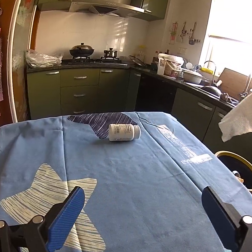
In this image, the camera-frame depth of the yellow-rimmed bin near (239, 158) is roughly 57 cm.
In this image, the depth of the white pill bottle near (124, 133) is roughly 40 cm.
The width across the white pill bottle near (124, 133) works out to 5 cm.
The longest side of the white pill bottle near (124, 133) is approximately 9 cm.
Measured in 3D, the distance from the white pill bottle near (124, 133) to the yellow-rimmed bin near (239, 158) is 51 cm.
